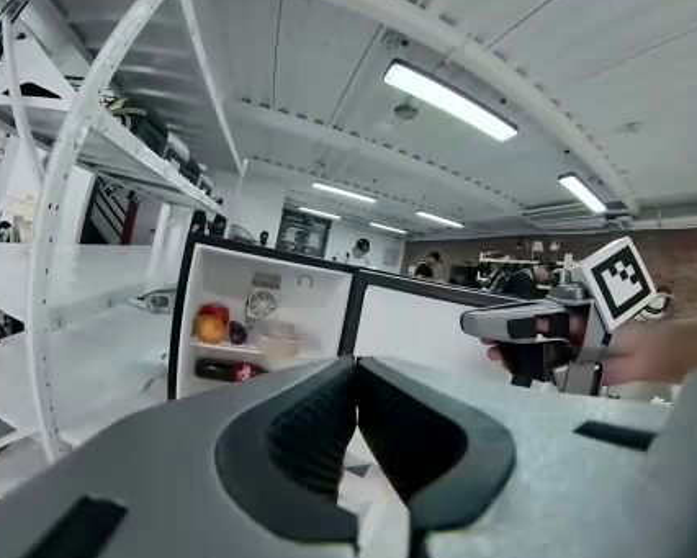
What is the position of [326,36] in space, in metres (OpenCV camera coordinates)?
(-0.176, -1.828, 1.336)

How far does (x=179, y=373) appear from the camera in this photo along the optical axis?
0.51 metres

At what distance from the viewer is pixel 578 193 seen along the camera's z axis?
2.14 meters

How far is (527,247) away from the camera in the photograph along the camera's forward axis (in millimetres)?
3981

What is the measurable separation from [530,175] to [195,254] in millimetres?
3909

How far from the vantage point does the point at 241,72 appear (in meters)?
1.86

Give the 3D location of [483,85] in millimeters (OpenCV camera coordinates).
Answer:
(1142, -1567, 1508)

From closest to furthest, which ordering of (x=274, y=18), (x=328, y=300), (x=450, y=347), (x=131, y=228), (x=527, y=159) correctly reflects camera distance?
(x=450, y=347), (x=328, y=300), (x=274, y=18), (x=527, y=159), (x=131, y=228)

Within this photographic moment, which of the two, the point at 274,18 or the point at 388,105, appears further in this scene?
the point at 388,105

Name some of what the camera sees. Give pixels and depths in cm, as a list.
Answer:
- fridge [259,315]: 75.5 cm

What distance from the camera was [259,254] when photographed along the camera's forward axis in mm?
544

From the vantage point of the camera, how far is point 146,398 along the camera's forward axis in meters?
0.59

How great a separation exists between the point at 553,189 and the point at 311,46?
374.8 cm

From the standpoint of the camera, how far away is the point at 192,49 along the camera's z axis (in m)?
0.52

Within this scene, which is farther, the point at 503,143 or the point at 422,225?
the point at 422,225

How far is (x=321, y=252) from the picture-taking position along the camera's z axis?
529.6 centimetres

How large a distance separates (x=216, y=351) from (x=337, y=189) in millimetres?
3946

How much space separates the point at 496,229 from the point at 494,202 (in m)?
0.89
